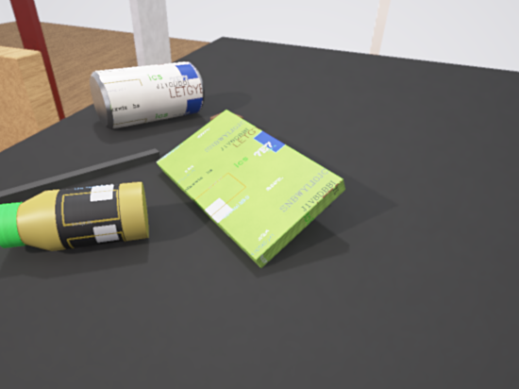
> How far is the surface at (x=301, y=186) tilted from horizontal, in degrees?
26°
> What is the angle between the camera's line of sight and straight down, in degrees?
56°
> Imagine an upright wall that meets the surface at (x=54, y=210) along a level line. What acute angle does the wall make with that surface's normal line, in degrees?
36°
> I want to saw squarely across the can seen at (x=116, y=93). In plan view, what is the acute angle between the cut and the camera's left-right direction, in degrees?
53°
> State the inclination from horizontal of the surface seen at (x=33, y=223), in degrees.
59°
